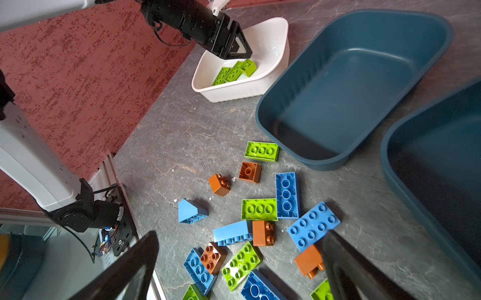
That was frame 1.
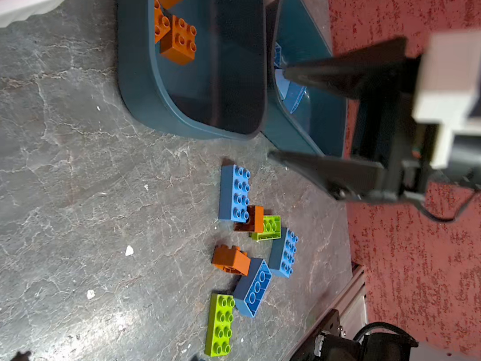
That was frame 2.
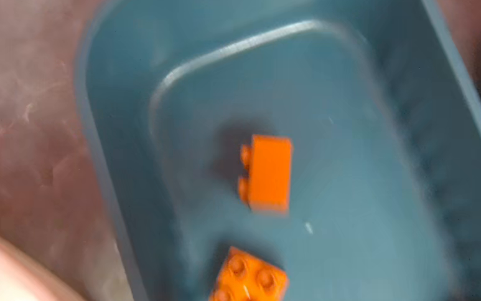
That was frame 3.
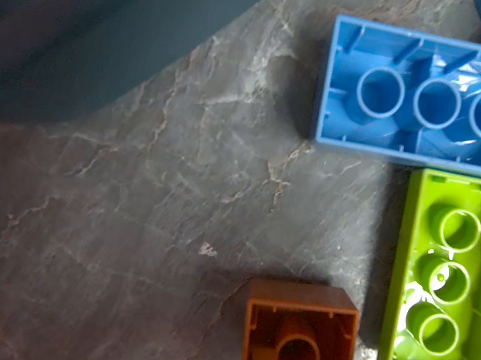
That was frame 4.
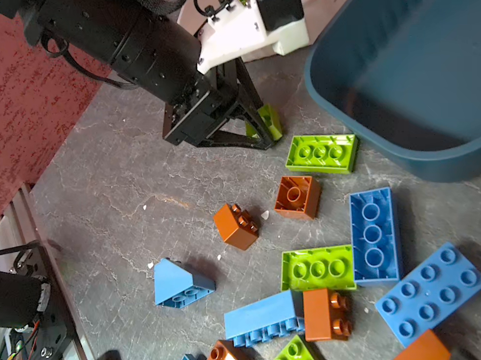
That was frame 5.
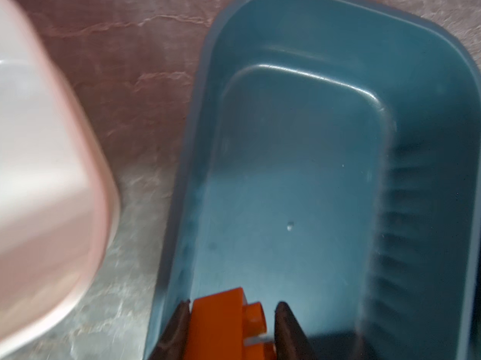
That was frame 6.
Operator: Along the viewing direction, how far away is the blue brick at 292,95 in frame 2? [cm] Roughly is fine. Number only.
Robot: 49
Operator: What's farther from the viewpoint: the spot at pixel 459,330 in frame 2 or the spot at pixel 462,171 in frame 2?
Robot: spot at pixel 459,330 in frame 2
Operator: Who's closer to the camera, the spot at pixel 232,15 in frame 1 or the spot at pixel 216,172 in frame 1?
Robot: spot at pixel 216,172 in frame 1
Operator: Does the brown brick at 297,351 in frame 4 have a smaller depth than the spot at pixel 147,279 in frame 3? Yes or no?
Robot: Yes.
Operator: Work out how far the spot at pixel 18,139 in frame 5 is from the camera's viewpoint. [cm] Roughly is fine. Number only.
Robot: 69
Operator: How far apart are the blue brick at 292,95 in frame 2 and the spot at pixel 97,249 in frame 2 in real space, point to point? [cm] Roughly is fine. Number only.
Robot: 36
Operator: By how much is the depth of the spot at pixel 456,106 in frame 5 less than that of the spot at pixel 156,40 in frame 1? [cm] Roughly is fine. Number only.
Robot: 39
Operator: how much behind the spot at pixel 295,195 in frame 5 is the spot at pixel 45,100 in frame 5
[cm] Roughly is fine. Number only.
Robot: 40
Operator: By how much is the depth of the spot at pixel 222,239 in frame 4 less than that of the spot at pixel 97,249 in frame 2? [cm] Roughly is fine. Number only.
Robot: 11
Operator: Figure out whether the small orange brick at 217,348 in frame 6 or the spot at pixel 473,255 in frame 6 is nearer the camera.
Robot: small orange brick at 217,348 in frame 6
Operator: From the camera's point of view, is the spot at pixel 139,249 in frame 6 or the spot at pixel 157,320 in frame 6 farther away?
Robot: spot at pixel 139,249 in frame 6
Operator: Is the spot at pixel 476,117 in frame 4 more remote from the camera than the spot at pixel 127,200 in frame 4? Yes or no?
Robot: No.
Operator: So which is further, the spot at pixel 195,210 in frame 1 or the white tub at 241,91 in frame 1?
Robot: white tub at 241,91 in frame 1
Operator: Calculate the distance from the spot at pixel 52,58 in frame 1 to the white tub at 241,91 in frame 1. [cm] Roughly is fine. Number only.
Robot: 57
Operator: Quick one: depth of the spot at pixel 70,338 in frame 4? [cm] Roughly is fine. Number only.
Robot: 12
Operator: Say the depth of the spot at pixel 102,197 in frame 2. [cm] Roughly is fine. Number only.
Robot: 24
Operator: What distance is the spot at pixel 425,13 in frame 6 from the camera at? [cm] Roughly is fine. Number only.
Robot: 22
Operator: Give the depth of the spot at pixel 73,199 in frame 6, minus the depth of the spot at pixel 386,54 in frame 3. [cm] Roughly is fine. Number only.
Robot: -7
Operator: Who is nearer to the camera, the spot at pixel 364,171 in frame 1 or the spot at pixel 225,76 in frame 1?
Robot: spot at pixel 364,171 in frame 1
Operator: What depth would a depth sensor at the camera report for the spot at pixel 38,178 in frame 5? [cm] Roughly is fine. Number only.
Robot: 69
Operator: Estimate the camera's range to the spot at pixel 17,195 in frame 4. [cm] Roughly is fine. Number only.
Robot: 12
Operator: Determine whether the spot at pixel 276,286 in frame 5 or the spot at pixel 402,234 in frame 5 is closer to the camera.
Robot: spot at pixel 402,234 in frame 5
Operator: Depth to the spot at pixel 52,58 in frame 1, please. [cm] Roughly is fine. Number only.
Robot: 49
